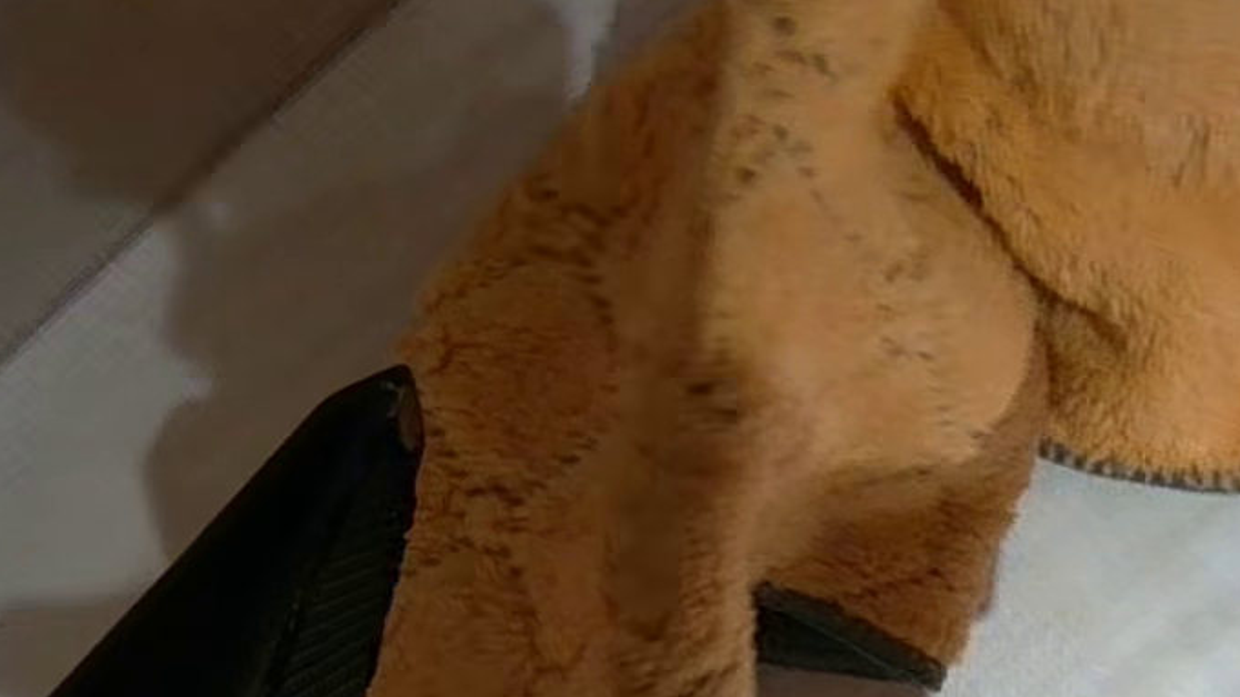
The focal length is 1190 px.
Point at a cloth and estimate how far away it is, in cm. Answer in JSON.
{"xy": [956, 214], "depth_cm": 15.4}
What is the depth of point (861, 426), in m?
0.141
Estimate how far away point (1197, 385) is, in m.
0.171
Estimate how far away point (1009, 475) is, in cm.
17.0
